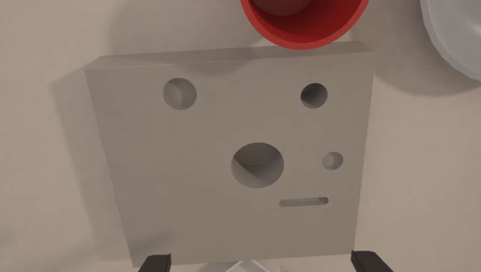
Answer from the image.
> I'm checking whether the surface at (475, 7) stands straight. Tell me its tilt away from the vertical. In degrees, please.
90 deg
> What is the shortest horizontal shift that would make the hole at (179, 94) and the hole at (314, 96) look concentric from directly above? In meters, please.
0.06m
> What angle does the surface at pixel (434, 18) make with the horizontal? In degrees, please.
53 deg
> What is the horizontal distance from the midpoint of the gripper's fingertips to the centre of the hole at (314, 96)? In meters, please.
0.05m
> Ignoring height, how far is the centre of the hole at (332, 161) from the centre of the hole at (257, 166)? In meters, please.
0.04m
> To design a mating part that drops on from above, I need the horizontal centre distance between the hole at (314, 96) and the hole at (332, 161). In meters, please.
0.04m
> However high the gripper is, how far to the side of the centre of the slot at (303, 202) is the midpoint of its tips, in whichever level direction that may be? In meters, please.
0.04m
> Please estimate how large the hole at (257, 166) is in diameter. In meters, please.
0.03m
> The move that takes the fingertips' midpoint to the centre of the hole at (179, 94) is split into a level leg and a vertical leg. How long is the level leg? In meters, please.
0.05m
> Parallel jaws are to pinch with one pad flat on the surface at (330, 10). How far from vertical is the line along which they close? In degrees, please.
88 deg
